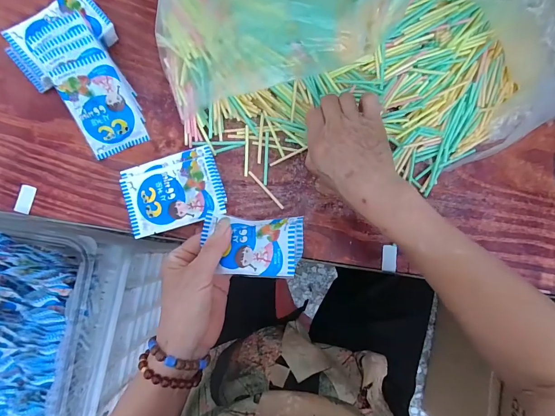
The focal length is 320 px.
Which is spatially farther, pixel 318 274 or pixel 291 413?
pixel 318 274

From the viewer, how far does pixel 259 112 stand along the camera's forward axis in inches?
15.72

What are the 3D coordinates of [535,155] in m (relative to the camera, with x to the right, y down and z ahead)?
(0.334, -0.068, 0.417)

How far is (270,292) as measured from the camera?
55.2 cm

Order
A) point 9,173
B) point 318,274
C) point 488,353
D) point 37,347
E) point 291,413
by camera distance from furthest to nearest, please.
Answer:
point 318,274, point 37,347, point 9,173, point 291,413, point 488,353

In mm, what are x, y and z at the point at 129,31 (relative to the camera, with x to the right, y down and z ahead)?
(-187, -223, 407)

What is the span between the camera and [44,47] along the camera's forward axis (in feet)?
1.168

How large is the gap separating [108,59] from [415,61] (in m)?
0.359

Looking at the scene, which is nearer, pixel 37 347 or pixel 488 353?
pixel 488 353

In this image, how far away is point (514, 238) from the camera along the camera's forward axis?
1.334 ft

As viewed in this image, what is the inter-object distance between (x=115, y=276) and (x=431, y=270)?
1.729ft

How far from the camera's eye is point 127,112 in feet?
1.254

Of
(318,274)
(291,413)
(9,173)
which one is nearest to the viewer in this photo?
(291,413)

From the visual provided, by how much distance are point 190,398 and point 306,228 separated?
248 mm

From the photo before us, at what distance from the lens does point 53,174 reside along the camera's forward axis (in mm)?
382

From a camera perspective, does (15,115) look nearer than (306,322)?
Yes

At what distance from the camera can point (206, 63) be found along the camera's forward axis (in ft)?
1.228

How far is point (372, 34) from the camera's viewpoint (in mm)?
385

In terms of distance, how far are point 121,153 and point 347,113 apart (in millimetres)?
272

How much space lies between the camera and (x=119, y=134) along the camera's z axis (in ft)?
1.264

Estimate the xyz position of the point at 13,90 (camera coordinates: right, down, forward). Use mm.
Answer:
(-320, -143, 391)

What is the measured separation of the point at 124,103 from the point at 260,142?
0.165 m

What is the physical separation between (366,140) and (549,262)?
29.6 centimetres
